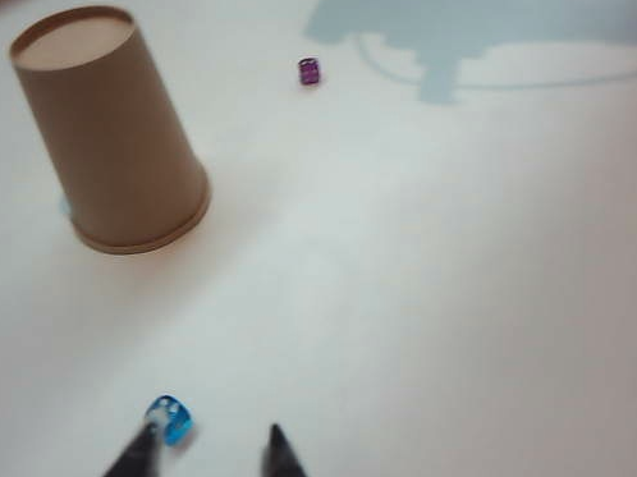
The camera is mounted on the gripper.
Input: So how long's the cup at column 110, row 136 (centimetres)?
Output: about 11.3cm
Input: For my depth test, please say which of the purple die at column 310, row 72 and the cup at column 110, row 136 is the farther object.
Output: the purple die
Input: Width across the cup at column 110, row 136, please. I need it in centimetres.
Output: about 5.8cm
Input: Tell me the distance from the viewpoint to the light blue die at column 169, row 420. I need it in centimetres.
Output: about 20.0cm
